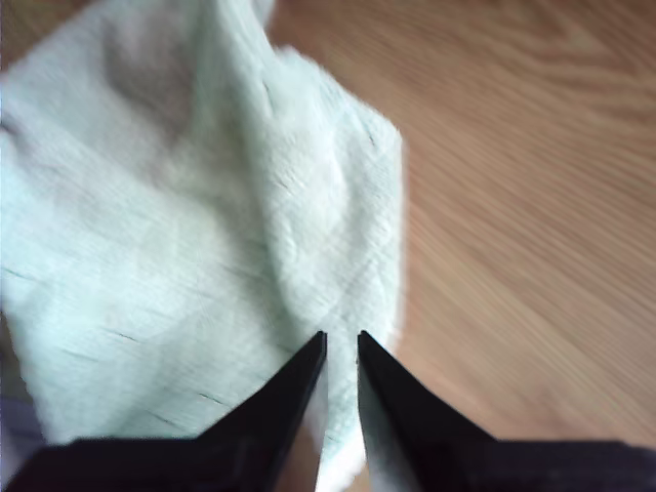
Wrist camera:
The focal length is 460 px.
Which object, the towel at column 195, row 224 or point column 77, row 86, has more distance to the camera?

point column 77, row 86

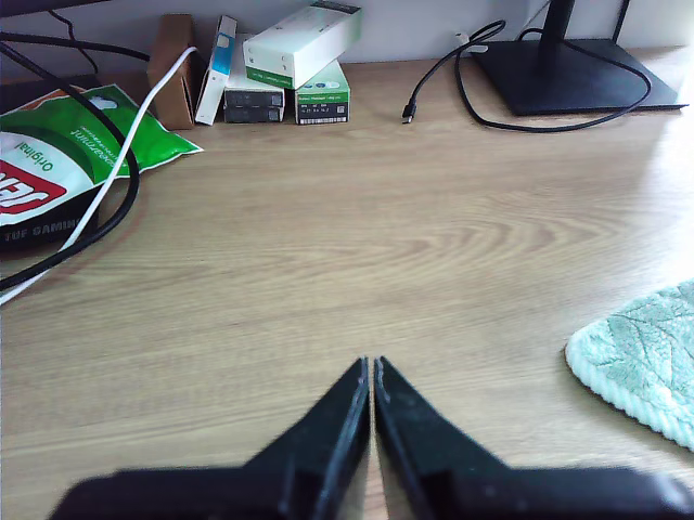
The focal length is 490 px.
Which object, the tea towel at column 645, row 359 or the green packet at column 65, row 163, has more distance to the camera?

green packet

